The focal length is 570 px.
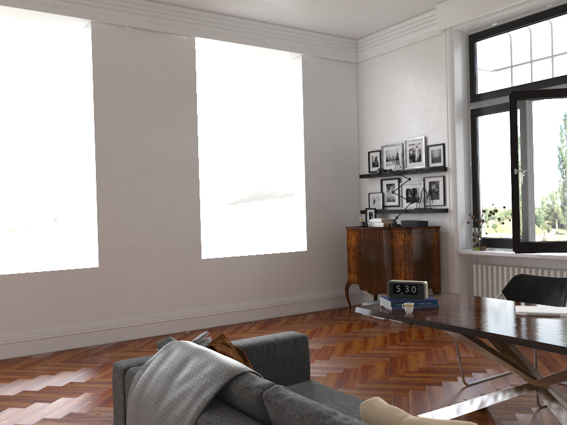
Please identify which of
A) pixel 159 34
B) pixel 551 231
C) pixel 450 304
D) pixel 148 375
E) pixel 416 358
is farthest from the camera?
pixel 159 34

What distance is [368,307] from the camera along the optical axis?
407cm

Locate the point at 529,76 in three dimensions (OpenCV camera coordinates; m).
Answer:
(2.84, -1.57, 6.57)

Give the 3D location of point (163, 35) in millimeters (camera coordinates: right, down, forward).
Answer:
(-1456, -2142, 6943)

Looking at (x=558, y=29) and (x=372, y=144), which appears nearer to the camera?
(x=558, y=29)

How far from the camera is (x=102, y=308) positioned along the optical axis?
21.3 feet

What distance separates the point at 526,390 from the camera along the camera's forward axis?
348cm

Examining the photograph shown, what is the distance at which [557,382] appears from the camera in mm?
3298

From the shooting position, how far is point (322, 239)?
8.25 m

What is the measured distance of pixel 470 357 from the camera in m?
5.46

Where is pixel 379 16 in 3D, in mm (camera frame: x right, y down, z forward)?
(1270, -2599, 7559)

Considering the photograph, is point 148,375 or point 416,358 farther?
point 416,358

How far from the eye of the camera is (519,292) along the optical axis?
476cm

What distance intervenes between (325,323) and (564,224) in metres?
3.04

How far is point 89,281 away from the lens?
21.1 ft

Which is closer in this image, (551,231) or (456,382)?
(456,382)

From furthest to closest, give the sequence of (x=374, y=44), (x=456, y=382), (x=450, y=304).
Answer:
(x=374, y=44), (x=456, y=382), (x=450, y=304)

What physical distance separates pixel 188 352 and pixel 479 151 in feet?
17.9

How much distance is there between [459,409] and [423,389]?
789 millimetres

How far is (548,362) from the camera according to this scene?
5.18m

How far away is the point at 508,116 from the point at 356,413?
4983 mm

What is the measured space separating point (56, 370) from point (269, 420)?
3.89 metres

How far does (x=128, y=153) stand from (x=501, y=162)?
4460 millimetres
